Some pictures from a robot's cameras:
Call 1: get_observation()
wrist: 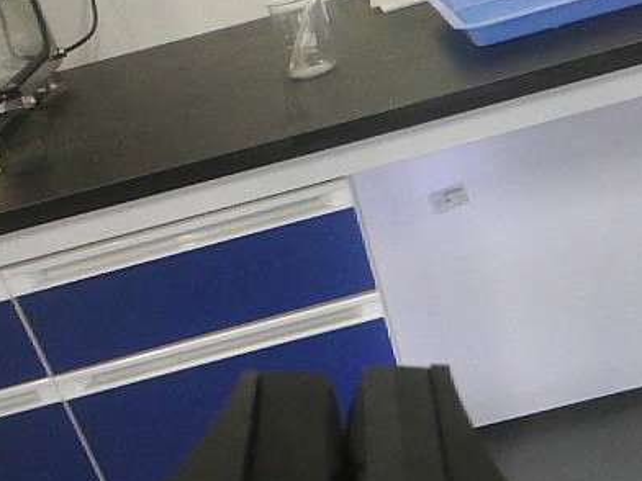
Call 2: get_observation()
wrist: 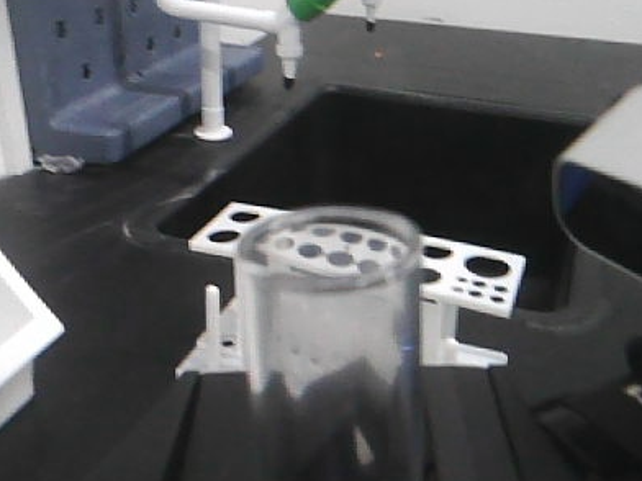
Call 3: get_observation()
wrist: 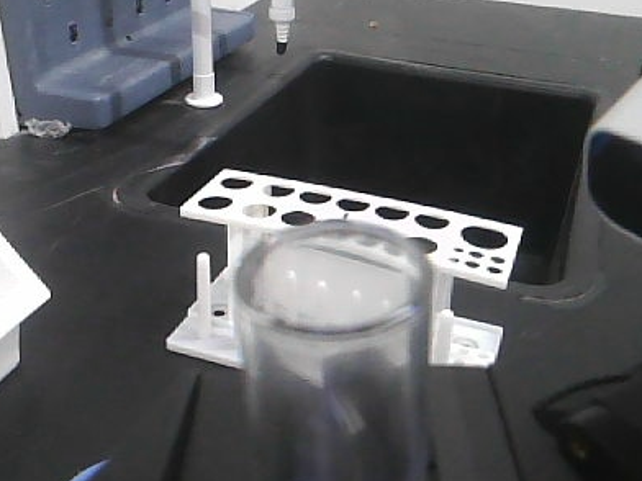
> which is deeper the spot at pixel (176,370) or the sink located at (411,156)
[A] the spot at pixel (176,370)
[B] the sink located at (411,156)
[B]
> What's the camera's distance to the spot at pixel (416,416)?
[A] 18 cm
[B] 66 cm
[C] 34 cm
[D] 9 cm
[D]
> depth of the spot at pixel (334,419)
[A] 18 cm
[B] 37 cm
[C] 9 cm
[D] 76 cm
[C]
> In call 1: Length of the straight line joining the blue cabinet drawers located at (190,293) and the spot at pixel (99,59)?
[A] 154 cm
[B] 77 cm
[B]
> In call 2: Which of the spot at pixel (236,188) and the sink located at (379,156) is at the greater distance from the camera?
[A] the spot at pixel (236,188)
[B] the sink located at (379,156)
[B]
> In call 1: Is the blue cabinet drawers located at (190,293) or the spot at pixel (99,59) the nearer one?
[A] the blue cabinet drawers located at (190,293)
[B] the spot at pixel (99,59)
[A]
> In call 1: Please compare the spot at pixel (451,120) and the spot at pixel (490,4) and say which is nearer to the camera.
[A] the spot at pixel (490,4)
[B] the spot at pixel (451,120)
[B]
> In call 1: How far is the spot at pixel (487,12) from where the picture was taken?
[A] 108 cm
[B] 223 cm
[A]
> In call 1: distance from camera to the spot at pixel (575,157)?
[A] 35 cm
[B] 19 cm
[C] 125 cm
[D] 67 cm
[C]
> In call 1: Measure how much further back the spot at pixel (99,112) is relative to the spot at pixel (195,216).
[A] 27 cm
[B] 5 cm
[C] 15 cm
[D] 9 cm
[A]
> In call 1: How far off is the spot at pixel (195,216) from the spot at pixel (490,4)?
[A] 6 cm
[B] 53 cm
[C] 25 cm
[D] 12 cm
[B]
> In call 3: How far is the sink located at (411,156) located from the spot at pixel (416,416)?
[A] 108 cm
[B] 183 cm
[A]
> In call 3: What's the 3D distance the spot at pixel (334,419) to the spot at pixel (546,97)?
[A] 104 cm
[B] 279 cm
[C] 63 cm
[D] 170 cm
[A]
